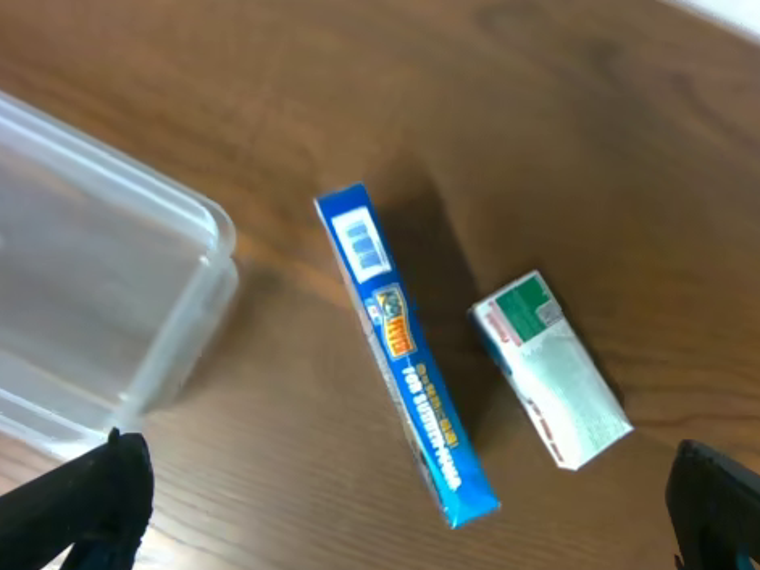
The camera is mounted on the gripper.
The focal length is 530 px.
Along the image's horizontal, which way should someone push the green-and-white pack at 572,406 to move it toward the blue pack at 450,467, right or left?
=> left
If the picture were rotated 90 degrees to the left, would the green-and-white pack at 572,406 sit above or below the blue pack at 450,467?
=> above
